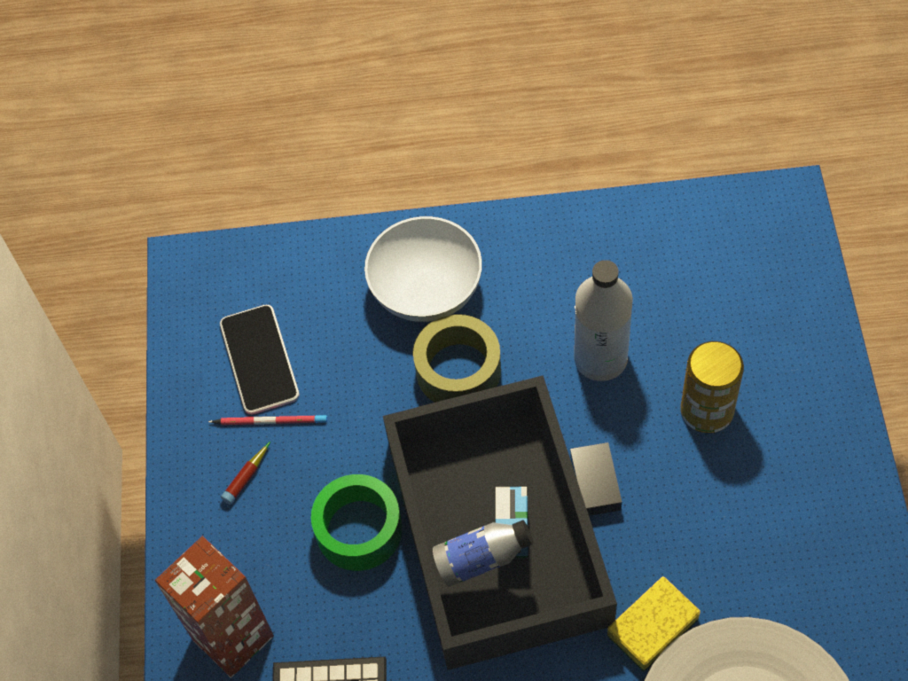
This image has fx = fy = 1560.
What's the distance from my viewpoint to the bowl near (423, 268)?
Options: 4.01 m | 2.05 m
2.05 m
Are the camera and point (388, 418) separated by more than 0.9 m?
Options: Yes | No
Yes
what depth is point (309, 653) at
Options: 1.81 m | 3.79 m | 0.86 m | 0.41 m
1.81 m
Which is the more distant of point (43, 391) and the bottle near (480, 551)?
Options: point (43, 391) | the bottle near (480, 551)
point (43, 391)
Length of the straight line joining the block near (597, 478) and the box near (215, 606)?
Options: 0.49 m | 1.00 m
0.49 m
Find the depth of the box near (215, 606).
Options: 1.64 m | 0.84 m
1.64 m
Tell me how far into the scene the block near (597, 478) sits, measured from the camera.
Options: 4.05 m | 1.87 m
1.87 m
